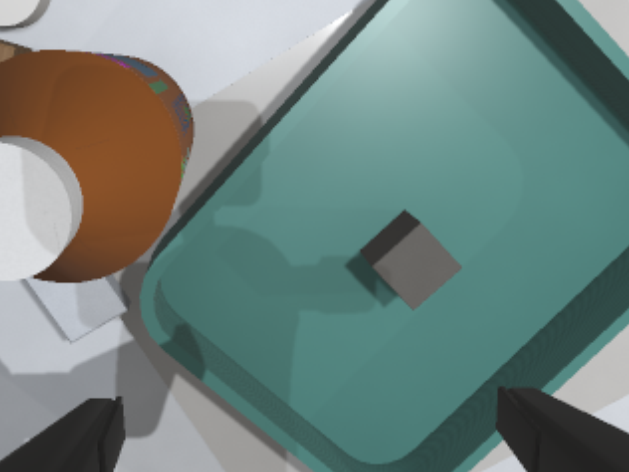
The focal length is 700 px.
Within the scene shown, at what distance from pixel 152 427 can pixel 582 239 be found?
0.247 metres

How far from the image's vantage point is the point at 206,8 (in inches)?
12.90

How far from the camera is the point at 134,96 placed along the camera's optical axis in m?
0.194

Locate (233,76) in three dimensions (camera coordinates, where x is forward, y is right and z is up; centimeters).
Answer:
(33.7, -3.9, 7.6)

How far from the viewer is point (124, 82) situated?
0.195 m

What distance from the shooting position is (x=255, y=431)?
1.252 feet

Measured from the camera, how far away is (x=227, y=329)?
362 mm

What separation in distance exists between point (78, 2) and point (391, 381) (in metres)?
0.247

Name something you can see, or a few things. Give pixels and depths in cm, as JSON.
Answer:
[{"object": "bottle", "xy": [34, 190], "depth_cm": 14.3}, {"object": "tray", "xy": [488, 174], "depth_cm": 36.1}, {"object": "block", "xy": [411, 259], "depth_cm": 33.4}]

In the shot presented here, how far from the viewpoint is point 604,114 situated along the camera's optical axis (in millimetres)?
362

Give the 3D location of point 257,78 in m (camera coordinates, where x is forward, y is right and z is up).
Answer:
(0.338, -0.028, 0.075)

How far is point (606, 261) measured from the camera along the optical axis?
0.381 m

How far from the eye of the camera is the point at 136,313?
1.171 ft
